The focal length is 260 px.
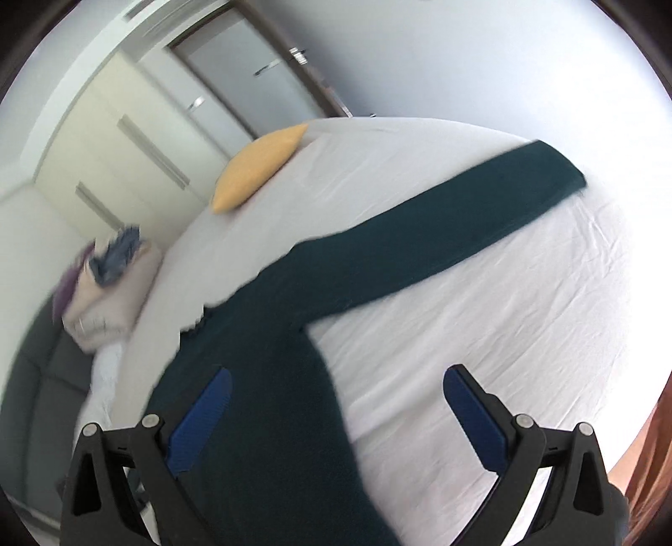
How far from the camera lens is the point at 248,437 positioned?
0.232 metres

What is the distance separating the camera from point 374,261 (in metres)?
0.275

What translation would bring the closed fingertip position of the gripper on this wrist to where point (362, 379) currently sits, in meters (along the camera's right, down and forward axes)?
(0.021, 0.039, 0.078)

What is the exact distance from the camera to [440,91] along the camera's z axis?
4.049 feet

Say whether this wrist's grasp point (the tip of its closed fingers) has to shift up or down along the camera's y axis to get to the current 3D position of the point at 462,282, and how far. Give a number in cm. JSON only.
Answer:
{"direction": "up", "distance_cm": 4.1}

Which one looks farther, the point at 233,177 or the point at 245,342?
the point at 233,177

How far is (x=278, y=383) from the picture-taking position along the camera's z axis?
0.831ft

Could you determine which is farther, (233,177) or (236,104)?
(236,104)

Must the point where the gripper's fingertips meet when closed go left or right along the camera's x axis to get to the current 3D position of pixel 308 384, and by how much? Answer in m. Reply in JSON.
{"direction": "left", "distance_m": 0.028}

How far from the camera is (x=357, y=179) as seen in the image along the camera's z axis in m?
0.409

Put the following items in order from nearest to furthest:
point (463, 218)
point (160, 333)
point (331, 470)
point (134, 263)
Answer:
point (331, 470), point (463, 218), point (160, 333), point (134, 263)

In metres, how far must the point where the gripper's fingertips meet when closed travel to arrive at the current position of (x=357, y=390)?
0.090

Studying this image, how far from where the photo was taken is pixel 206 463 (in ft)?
0.774

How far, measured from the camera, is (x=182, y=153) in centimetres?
166.4

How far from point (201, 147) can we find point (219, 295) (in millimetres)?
1942

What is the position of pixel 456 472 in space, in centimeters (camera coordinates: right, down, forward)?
(7.8, 12.0, 12.3)

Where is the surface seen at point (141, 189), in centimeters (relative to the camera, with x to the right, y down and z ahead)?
(-170.5, -86.8, 164.2)

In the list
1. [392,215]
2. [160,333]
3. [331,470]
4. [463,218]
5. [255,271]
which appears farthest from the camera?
[160,333]

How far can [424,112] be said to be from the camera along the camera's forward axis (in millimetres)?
1522

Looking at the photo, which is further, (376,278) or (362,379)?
(376,278)

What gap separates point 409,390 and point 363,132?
57.3 centimetres

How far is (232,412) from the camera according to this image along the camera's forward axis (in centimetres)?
26.8

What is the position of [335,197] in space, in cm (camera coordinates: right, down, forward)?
(-0.3, -15.2, 41.3)

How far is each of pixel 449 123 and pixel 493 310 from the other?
1.215 feet

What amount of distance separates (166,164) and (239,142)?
956mm

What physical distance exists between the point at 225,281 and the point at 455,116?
174.9 cm

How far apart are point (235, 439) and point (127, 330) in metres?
1.133
